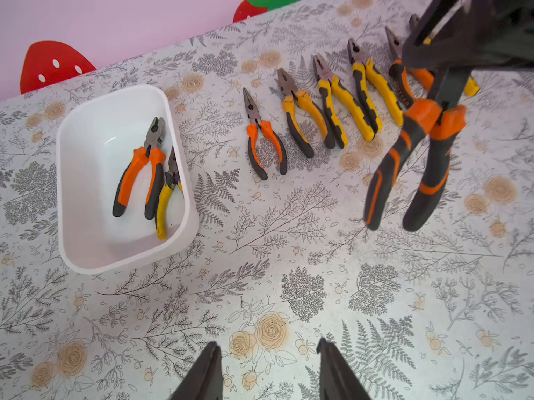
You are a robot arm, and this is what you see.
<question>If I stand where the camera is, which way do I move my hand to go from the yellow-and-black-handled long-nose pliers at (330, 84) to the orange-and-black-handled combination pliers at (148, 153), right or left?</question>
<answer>Left</answer>
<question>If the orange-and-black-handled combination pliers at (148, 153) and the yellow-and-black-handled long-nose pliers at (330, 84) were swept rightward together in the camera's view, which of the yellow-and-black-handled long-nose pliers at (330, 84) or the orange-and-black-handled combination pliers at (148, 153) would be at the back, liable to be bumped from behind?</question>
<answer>The orange-and-black-handled combination pliers</answer>
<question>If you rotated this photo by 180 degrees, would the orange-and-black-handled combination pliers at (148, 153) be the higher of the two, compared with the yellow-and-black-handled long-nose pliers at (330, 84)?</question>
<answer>Yes</answer>
